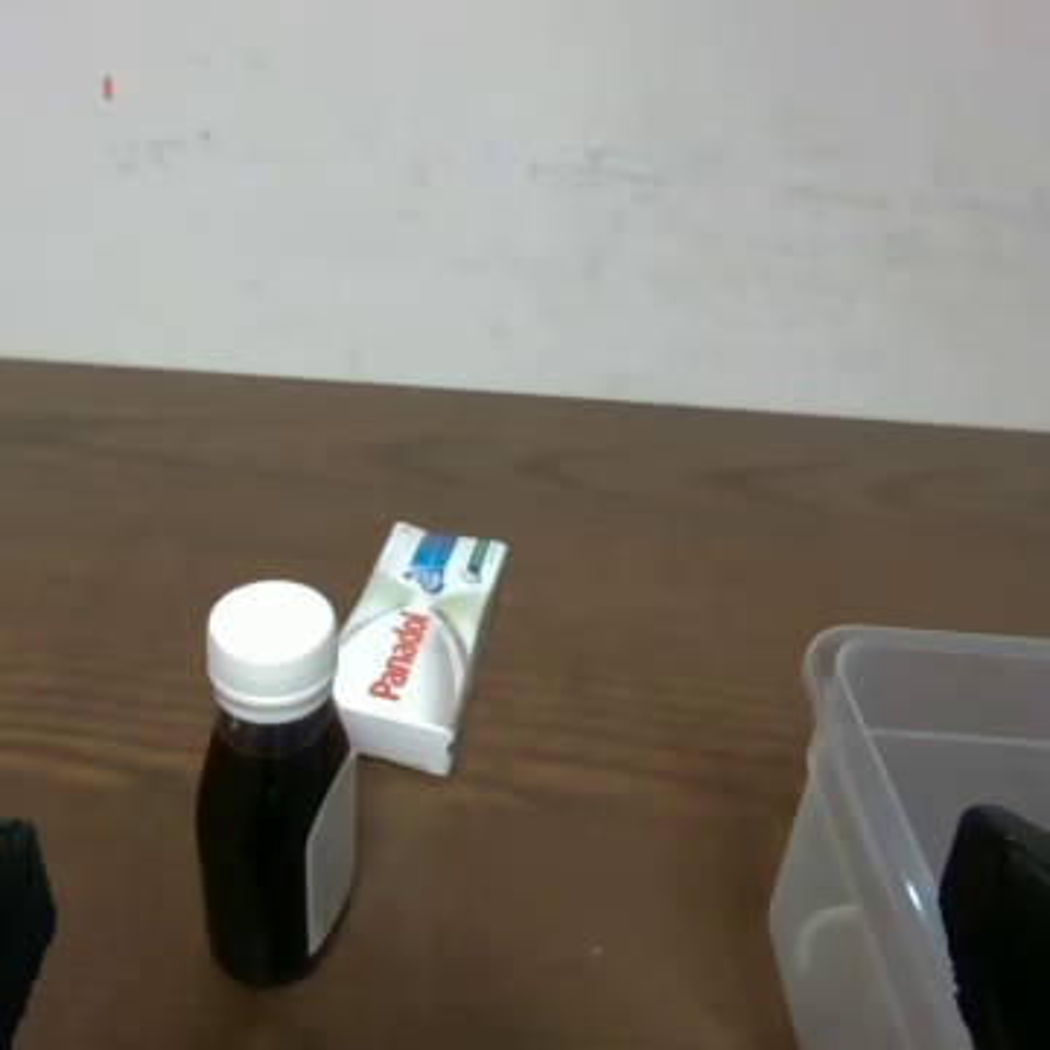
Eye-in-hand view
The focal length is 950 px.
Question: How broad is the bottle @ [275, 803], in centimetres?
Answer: 4.0 centimetres

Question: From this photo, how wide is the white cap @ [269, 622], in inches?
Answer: 1.1 inches

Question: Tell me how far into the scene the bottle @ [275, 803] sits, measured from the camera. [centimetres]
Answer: 22.4 centimetres

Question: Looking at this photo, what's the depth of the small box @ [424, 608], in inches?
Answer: 14.4 inches

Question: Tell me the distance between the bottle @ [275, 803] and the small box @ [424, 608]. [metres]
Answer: 0.150 metres

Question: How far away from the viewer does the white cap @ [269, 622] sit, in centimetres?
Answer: 21.8 centimetres

